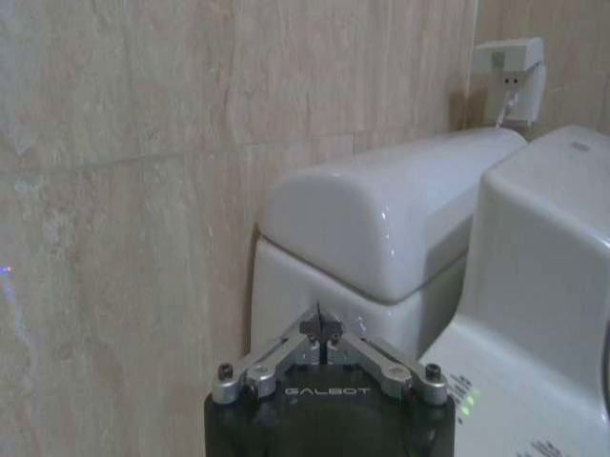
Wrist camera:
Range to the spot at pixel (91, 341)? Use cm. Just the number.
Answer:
25.2
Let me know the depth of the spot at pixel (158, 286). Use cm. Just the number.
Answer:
28.3
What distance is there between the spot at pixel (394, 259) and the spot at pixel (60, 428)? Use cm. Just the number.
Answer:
27.8
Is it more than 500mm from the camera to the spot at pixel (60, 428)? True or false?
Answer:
false
